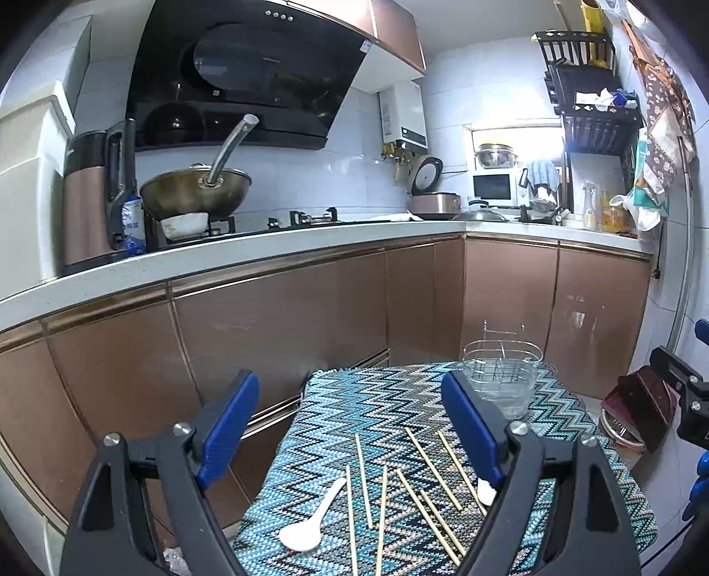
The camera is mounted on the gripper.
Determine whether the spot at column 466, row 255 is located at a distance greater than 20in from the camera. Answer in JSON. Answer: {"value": true}
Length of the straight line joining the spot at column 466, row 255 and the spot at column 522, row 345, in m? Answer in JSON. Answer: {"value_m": 0.505}
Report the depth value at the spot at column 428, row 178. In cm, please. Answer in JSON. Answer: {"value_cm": 162.8}
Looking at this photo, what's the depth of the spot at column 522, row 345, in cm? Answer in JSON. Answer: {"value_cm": 107.0}
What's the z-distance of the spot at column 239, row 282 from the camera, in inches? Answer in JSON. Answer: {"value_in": 19.0}
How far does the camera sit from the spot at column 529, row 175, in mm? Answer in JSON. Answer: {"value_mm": 1075}
